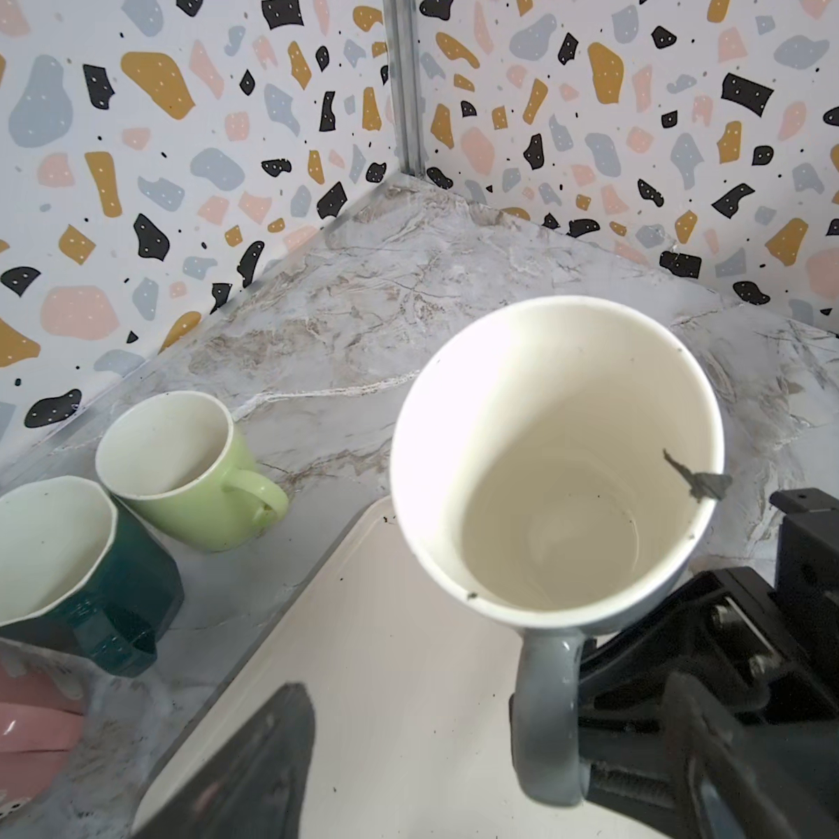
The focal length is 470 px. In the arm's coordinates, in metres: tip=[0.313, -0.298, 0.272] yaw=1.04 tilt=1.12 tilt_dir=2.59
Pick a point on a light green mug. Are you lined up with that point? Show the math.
Light green mug: pixel (173, 456)
Where the gripper would land if it went straight down: (469, 791)
Error right in the picture: about -0.223 m
Error up in the picture: about 0.192 m
Picture right, in the arm's axes = (cos(yaw), sin(yaw)) = (cos(1.04), sin(1.04)) = (0.506, 0.862)
Picture up, in the arm's axes = (-sin(yaw), cos(yaw)) = (-0.862, 0.506)
Move = error right * picture right + error up * picture up = -0.223 * (0.506, 0.862) + 0.192 * (-0.862, 0.506) = (-0.278, -0.095) m
Goal = tip + move = (0.313, -0.298) + (-0.278, -0.095) = (0.035, -0.393) m
Distance to move = sqrt((-0.278)^2 + (-0.095)^2) = 0.294 m
Lined up (within 0.02 m)? 0.294 >= 0.02, so no
